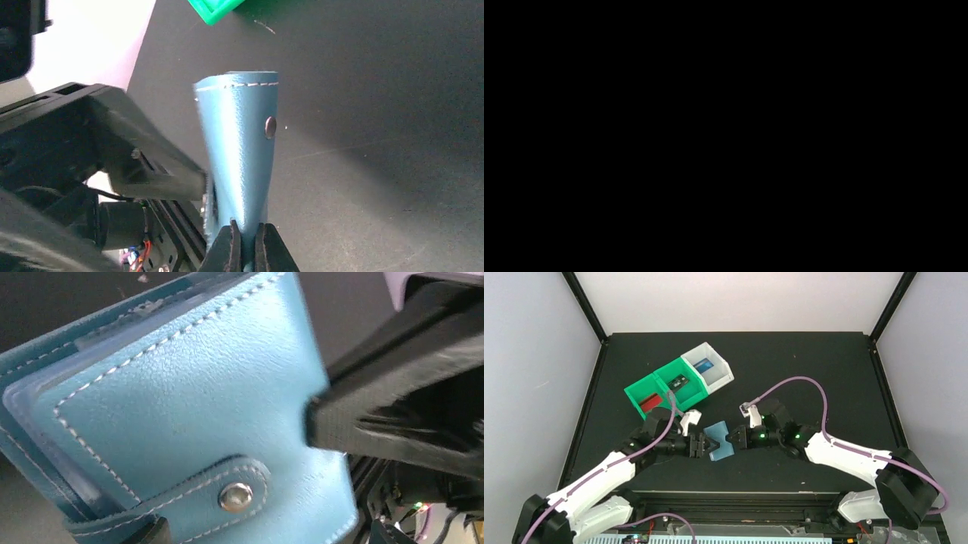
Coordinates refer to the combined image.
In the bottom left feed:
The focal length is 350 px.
move to the card holder at (x=187, y=400) in tool frame:
Left: 2.0 cm, then up: 3.9 cm, then forward: 0.5 cm
the metal snap at (x=236, y=496) sideways distance from gripper:
Left: 1.0 cm
TCP approach offset of the metal snap at (x=236, y=496):
0.7 cm
the metal snap at (x=236, y=496) up/down offset (gripper frame):
Up: 1.0 cm
